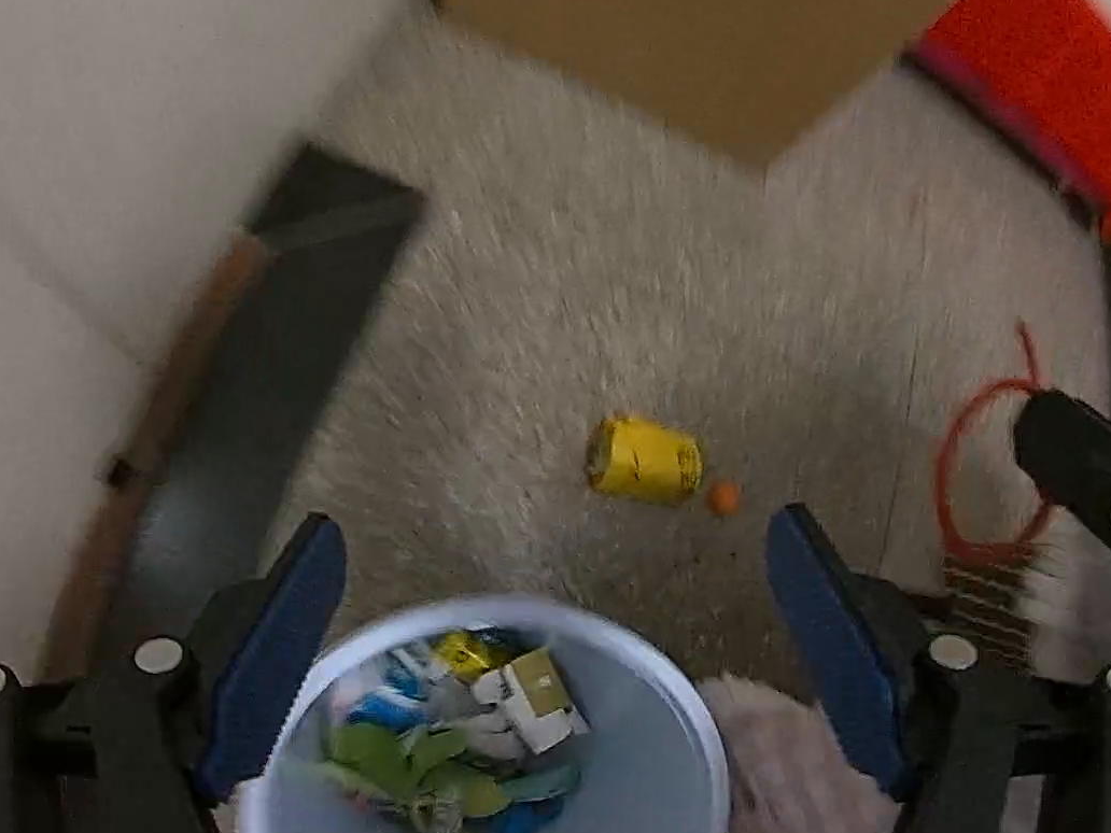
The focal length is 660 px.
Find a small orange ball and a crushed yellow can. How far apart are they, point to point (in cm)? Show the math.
Small orange ball: at (725, 499), depth ≈ 61.1 cm
Crushed yellow can: at (647, 456), depth ≈ 56.2 cm
Gap across the image ≈ 9.9 cm
Depth gap = 61.1 - 56.2 = 4.9 cm
Straight-line distance = √(gap across the image² + depth gap²) = √(9.9² + 4.9²) = 11.0 cm
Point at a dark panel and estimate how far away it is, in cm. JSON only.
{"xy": [303, 316], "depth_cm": 56.0}
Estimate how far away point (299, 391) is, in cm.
54.2
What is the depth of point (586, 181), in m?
0.68
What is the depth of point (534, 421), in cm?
59.2
